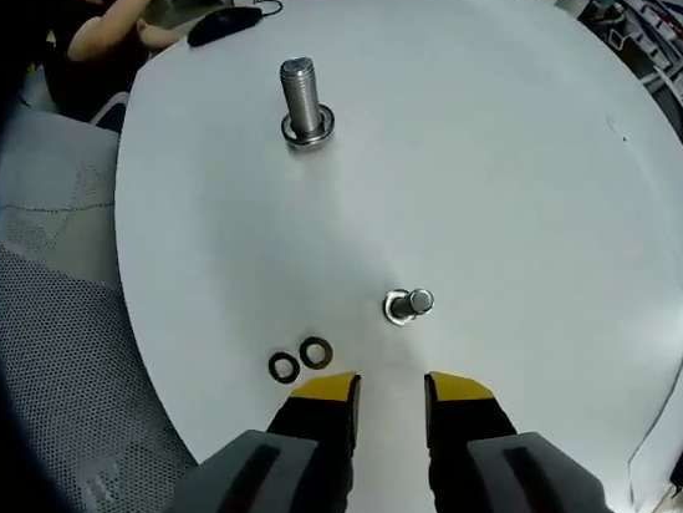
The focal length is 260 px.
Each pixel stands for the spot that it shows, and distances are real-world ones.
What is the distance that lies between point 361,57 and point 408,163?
13.7cm

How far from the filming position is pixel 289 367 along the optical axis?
0.146 meters

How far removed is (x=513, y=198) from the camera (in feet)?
0.525

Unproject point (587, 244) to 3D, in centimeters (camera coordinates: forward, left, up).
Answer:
(14.7, -20.5, 1.1)

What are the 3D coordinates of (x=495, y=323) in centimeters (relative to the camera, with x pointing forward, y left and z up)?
(14.3, -9.7, -4.3)

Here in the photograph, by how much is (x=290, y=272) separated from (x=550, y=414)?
217 mm

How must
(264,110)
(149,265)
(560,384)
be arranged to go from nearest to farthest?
(560,384)
(149,265)
(264,110)

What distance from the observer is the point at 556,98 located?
0.185 m

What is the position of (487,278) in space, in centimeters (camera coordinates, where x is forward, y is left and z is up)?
(14.9, -9.3, -1.4)

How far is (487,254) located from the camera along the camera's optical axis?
15.3cm

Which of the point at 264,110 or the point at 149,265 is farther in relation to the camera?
the point at 264,110

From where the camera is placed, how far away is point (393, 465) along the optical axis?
4.99 inches

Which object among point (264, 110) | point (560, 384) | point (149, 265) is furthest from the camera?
point (264, 110)

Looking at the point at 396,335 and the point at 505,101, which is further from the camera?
the point at 505,101

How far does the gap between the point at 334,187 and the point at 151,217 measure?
6.24 inches

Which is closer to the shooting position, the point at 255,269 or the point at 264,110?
the point at 255,269

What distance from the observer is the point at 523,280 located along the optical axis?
0.481 ft

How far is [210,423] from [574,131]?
0.428 meters

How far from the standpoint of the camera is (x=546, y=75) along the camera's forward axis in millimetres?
196

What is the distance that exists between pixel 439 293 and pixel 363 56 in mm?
230

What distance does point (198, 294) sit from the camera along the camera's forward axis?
0.160 metres

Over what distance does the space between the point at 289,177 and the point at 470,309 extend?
0.487ft

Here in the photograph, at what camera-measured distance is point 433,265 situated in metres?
0.154
